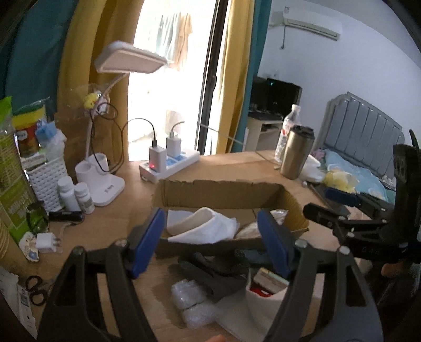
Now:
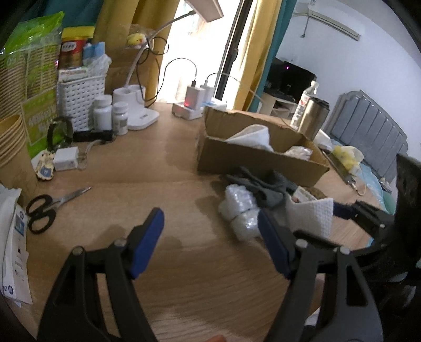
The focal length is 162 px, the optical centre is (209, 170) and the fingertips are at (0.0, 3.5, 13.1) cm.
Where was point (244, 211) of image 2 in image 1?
[190, 307]
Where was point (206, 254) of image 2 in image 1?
[161, 335]
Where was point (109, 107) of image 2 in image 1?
[72, 190]
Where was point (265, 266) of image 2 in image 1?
out of view
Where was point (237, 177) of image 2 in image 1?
[190, 267]
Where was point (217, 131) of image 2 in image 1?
[179, 200]
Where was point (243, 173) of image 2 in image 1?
[197, 261]
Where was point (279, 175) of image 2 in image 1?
[242, 253]
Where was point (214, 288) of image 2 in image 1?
out of view
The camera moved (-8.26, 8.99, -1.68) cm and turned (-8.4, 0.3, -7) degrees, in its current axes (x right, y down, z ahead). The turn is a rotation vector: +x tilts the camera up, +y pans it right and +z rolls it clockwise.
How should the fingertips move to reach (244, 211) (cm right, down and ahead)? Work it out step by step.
In image 1: (190, 307)
Lens distortion: too large to triangulate
Depth by eye: about 17.7 cm
Right of the camera: about 4.0 cm
Down from the camera: about 4.7 cm
Offset = (right, down, depth) - fingertips = (4.0, 4.7, 17.7) - (0.0, 3.5, 13.1) = (4.0, 1.2, 4.6) cm
Would the fingertips close on that exact spot? no
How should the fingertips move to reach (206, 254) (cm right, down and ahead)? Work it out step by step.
In image 1: (161, 335)
Lens distortion: too large to triangulate
Depth by eye: about 15.9 cm
Right of the camera: about -0.3 cm
Down from the camera: about 9.2 cm
Offset = (right, down, depth) - fingertips = (-0.3, 9.2, 15.9) - (0.0, 3.5, 13.1) = (-0.3, 5.7, 2.8) cm
Would the fingertips close on that exact spot? no
